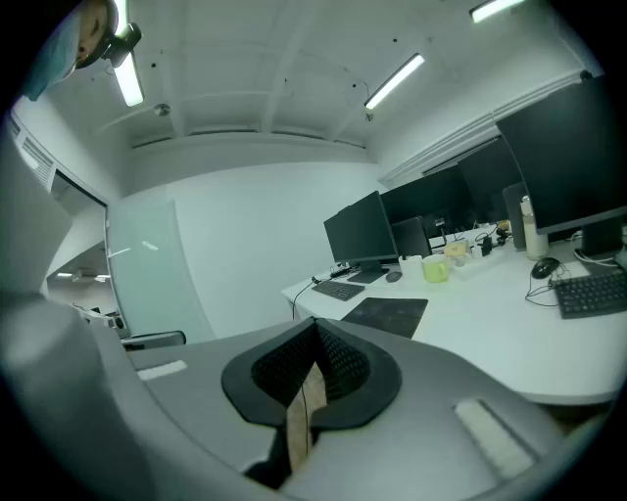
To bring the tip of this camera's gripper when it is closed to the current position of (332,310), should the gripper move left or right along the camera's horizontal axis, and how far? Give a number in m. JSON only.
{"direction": "right", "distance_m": 0.080}

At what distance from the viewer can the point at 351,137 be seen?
10.799 ft

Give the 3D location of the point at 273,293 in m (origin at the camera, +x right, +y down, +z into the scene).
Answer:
(-0.545, 0.590, 1.858)

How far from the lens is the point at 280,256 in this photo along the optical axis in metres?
1.975

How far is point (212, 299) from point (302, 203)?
1864mm

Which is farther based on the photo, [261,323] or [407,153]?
[407,153]

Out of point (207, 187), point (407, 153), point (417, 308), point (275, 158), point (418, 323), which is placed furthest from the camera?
point (407, 153)

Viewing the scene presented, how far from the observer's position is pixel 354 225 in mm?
802

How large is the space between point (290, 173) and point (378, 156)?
254.1 centimetres

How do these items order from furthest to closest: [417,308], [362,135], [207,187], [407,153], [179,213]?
[362,135], [407,153], [207,187], [179,213], [417,308]

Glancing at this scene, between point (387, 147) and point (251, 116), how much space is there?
309.0 centimetres

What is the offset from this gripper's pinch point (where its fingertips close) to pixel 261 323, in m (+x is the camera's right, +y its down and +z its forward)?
(-0.692, 0.918, 1.616)

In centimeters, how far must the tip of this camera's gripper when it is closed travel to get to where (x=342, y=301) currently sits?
58.1

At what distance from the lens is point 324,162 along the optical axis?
270.2 centimetres

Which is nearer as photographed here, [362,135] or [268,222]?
[268,222]

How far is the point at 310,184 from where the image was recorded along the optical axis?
2418mm

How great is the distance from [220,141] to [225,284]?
2.343m

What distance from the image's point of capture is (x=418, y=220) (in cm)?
63.8

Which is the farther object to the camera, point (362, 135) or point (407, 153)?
point (362, 135)

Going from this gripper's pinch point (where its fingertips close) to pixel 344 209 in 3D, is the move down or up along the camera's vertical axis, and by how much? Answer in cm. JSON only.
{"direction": "up", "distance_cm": 27.9}

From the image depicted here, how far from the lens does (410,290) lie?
0.500 metres

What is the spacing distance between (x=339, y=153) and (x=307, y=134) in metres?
0.837

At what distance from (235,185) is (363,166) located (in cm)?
284.8

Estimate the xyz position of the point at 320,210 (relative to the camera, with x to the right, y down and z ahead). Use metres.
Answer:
(0.092, -0.618, 2.385)

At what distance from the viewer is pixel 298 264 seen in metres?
2.057

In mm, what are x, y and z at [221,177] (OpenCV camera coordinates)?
(-1372, -1042, 1838)

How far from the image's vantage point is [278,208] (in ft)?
6.870
